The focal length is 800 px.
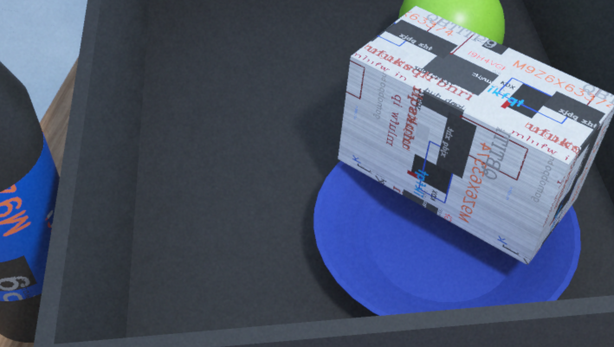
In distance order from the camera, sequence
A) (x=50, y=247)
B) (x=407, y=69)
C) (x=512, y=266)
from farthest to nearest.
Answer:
(x=512, y=266) > (x=407, y=69) > (x=50, y=247)

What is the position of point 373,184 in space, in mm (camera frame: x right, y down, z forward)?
(40, 7, 479)

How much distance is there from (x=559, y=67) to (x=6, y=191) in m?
0.374

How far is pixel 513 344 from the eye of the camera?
30.6 cm

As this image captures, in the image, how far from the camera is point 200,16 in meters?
0.609

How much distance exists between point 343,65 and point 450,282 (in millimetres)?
196

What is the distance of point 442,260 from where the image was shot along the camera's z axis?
0.449 m

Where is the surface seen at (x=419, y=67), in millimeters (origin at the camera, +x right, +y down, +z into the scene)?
(57, -54, 407)

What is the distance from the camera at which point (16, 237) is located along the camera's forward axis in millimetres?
367

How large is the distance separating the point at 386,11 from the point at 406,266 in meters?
0.239

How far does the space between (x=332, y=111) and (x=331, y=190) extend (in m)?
0.092

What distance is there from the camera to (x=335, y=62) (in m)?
0.571

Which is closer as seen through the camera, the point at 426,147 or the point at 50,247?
the point at 50,247

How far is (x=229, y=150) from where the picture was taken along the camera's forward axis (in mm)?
515

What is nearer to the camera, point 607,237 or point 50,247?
point 50,247

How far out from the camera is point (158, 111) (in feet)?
1.772

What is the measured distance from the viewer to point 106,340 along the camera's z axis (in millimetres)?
290
